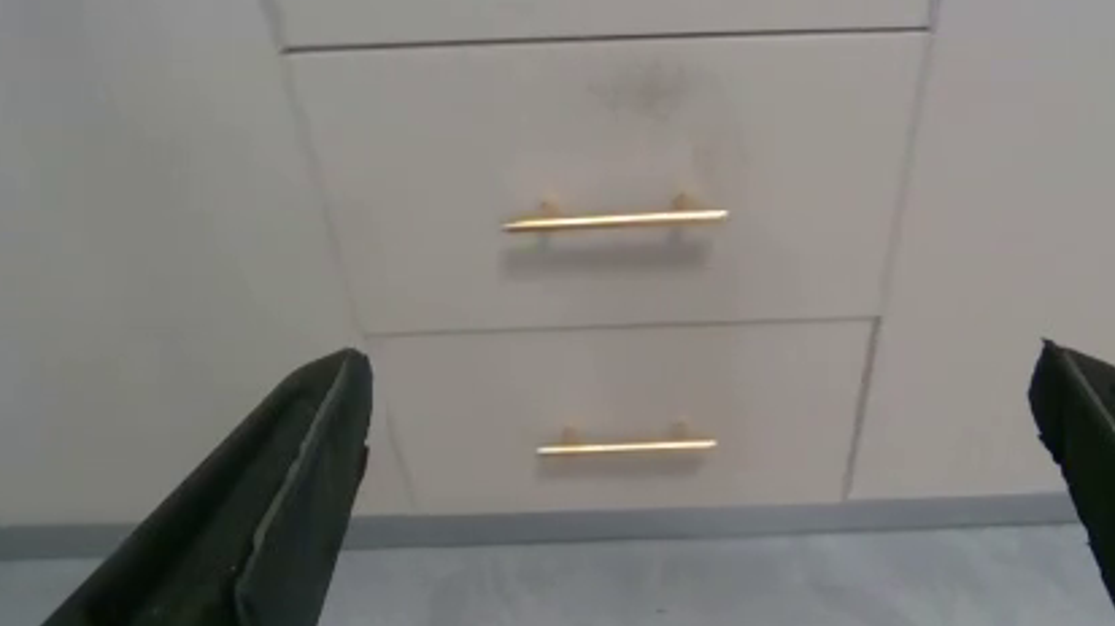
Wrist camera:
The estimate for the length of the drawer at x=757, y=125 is 39.5 cm.
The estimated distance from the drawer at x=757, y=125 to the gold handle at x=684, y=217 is 7.7 cm.
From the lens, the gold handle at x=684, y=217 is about 60.8 cm away.
